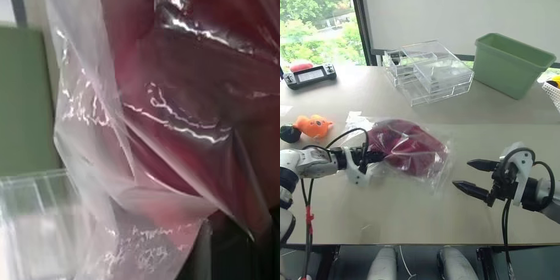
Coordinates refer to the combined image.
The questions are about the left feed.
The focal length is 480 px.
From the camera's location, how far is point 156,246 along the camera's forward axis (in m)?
0.114

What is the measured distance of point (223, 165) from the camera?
88mm

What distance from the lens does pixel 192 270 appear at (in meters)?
0.071

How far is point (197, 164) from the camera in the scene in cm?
9.1

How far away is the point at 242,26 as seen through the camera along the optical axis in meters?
0.092

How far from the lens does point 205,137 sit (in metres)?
0.091

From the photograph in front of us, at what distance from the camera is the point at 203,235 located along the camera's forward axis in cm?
7.9

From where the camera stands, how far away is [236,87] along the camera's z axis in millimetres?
91
